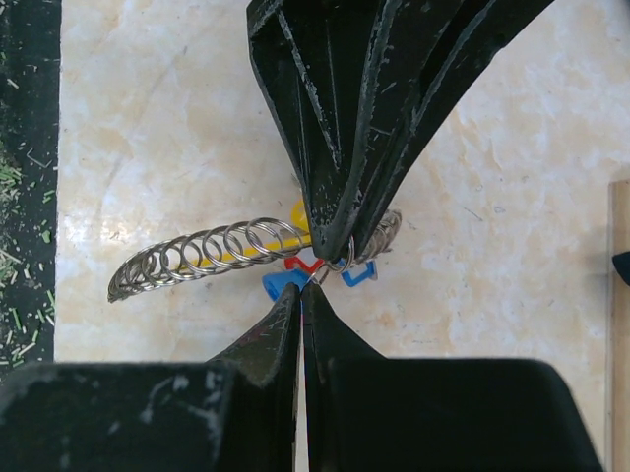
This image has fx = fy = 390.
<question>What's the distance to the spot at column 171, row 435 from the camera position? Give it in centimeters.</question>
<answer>3.5 centimetres.</answer>
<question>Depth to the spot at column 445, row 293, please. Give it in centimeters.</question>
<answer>28.9 centimetres.</answer>
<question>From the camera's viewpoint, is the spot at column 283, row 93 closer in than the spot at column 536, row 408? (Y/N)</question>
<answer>N.</answer>
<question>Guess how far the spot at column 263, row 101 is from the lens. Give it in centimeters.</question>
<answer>25.7 centimetres.</answer>
